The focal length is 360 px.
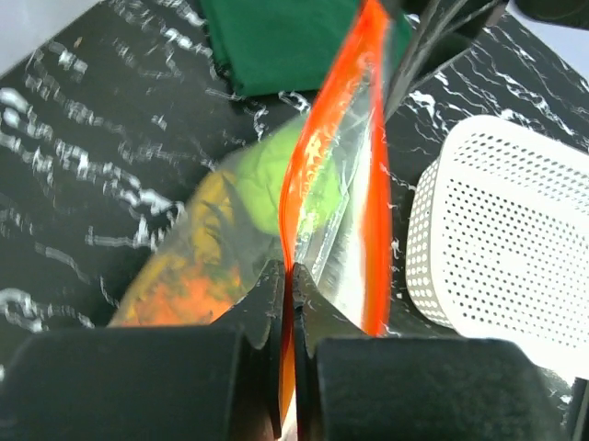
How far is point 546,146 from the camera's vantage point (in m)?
0.401

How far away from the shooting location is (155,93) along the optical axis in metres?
0.367

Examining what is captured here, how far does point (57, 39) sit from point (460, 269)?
0.495 metres

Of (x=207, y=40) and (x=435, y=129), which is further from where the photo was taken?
(x=435, y=129)

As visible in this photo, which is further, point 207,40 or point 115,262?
point 207,40

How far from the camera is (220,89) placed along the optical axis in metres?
0.390

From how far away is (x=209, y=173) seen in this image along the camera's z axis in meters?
0.364

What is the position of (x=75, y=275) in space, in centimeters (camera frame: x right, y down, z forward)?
(-19.2, 4.5, 30.9)

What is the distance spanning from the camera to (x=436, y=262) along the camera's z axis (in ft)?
1.038

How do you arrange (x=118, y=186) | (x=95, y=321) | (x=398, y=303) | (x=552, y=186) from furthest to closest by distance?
(x=552, y=186), (x=398, y=303), (x=118, y=186), (x=95, y=321)

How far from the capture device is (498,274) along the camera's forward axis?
43.5 cm

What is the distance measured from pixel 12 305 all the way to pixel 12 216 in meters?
0.076

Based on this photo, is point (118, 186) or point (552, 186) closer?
point (118, 186)

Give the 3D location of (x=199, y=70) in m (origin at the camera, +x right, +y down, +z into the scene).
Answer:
(-0.105, -0.167, 0.387)

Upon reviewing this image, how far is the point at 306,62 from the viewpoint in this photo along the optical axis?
40.4cm

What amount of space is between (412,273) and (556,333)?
0.746ft

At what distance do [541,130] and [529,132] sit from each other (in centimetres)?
18.0

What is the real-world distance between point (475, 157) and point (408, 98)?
0.113 meters

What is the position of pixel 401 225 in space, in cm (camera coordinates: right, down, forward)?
(12.3, 0.2, 41.6)

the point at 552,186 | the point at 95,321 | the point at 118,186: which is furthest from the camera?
the point at 552,186

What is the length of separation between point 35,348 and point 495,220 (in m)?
0.502

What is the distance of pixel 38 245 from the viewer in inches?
12.03

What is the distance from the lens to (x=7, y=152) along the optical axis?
12.42 inches
